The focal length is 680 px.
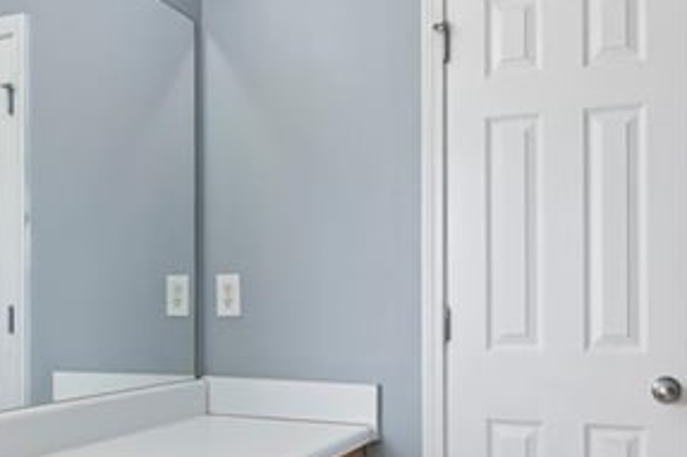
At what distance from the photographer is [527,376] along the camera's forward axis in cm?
165

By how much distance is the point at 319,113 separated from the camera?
1.98m

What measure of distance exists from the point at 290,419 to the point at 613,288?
3.12 ft

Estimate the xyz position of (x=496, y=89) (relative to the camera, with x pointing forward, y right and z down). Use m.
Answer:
(1.76, 0.40, -0.35)

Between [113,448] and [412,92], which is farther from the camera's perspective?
[412,92]

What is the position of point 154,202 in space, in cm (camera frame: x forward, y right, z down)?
(198, -52, -6)

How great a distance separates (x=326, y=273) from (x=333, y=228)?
13 cm

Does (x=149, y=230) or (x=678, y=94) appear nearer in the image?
(x=678, y=94)

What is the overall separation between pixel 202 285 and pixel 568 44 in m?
1.23

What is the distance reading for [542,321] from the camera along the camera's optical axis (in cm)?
166

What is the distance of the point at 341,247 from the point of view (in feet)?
6.27

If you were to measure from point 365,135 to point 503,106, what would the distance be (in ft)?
1.27

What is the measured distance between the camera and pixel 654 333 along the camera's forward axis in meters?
1.54

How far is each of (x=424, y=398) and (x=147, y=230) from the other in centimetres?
89

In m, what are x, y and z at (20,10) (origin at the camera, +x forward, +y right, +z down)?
(1.64, -0.70, -0.47)

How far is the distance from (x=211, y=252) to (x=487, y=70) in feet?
3.13

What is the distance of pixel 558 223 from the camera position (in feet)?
5.46

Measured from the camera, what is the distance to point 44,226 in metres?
1.65

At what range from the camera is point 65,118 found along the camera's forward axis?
1.75m

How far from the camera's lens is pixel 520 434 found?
1645 millimetres

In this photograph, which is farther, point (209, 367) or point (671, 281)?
point (209, 367)
